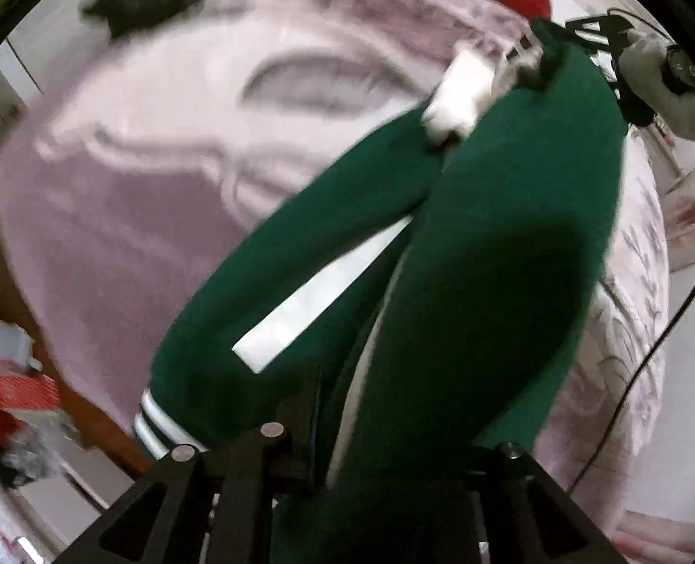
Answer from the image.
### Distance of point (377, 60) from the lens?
Measured from the camera, point (377, 60) is 26.9 centimeters away.

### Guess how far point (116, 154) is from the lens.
From the lens, point (116, 154) is about 19.7 centimeters away.

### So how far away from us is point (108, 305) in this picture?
The camera's distance to point (108, 305) comes out to 16.6 centimeters.

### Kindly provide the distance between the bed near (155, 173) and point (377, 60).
The real-world distance between the bed near (155, 173) and point (377, 60) is approximately 26.8 centimeters.

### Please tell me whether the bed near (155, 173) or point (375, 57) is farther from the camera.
Measured from the camera, the farther of the bed near (155, 173) and point (375, 57) is point (375, 57).

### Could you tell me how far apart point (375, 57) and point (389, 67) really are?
Going straight from point (375, 57) to point (389, 67) covers 2.4 centimeters.

